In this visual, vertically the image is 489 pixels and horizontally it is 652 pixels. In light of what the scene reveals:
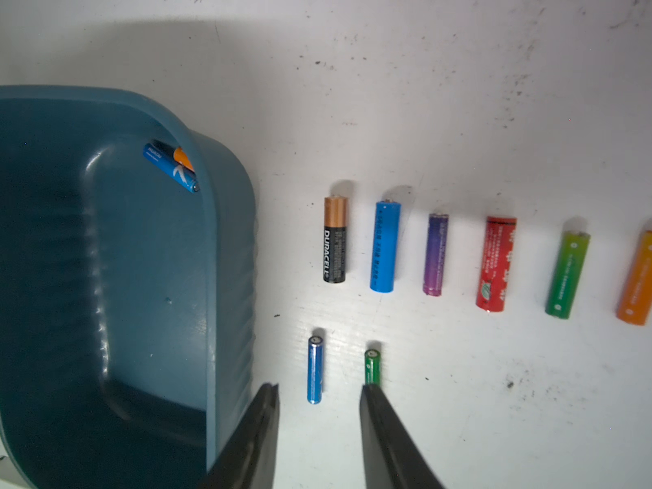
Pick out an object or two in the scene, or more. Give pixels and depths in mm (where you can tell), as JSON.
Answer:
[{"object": "storage box", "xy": [48, 275], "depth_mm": 185}, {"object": "thin blue battery", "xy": [170, 167], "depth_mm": 171}, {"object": "slim green battery", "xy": [372, 366], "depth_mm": 176}, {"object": "large orange-yellow battery", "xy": [645, 277]}, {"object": "black-and-copper battery", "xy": [335, 238], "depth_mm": 160}, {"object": "slim dark-blue battery", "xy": [314, 369], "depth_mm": 184}]

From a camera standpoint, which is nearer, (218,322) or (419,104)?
(218,322)

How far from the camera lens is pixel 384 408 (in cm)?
8.1

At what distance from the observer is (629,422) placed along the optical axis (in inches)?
6.40

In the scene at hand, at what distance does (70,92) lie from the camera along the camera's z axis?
4.56 inches

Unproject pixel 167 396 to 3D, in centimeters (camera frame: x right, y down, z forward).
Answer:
(-13.1, 11.7, 21.9)

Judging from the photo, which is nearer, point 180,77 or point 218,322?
point 218,322

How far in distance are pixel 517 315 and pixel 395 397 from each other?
8.8cm

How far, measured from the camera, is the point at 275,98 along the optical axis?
16.3 cm

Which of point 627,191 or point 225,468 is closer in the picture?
point 225,468

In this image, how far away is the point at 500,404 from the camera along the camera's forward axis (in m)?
0.174

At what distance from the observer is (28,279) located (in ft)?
0.574

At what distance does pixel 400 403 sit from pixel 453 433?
3.7 centimetres

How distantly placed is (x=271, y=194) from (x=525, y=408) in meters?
0.197

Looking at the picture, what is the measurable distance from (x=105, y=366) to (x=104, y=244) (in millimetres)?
101

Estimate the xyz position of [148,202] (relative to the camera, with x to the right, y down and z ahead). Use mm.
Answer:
(-127, -28, 189)

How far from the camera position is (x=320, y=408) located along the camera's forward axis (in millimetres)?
198

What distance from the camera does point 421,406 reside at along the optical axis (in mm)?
183
